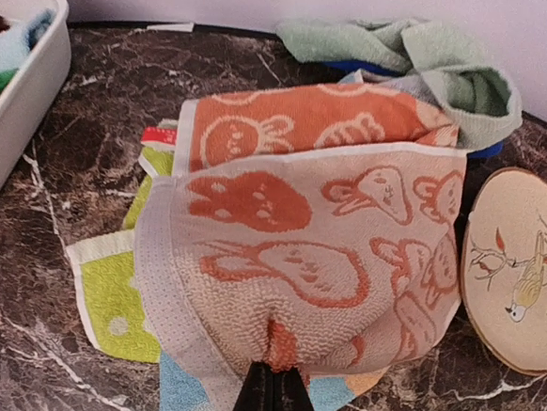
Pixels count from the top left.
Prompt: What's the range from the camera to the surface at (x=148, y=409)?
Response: 8 inches.

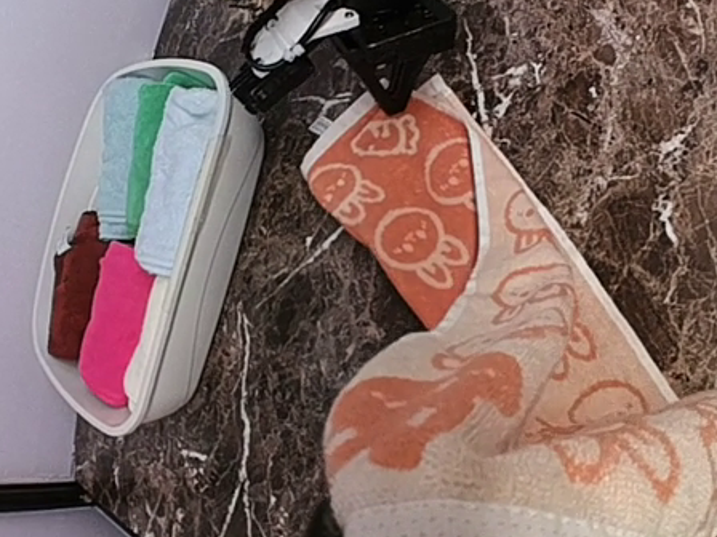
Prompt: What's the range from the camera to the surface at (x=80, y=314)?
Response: 21 inches.

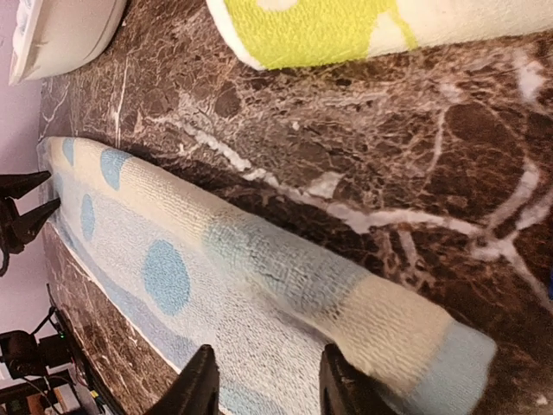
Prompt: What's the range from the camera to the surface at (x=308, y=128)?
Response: 4 inches.

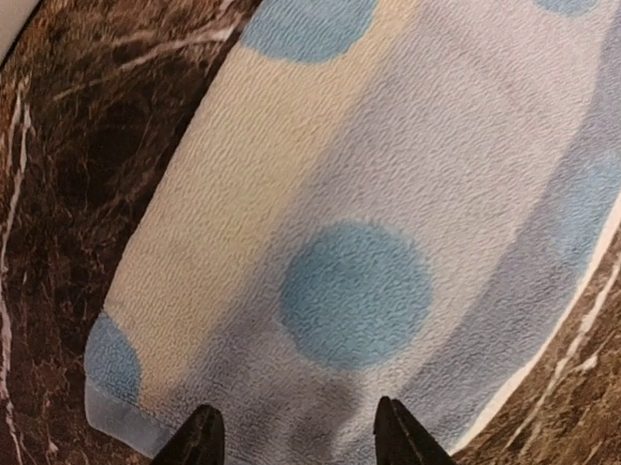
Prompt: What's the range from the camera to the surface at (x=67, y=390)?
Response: 5 inches.

